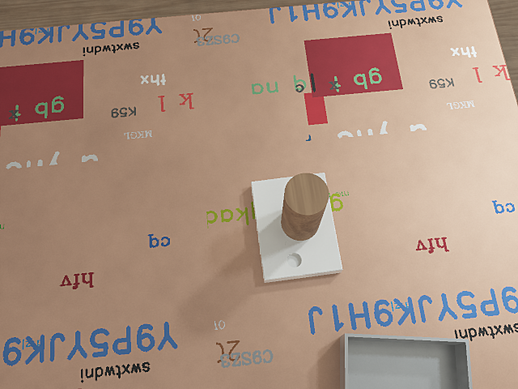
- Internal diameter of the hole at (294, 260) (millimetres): 10 mm
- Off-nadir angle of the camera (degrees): 20 degrees
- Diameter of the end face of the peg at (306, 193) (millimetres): 27 mm
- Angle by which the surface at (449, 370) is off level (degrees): 0 degrees
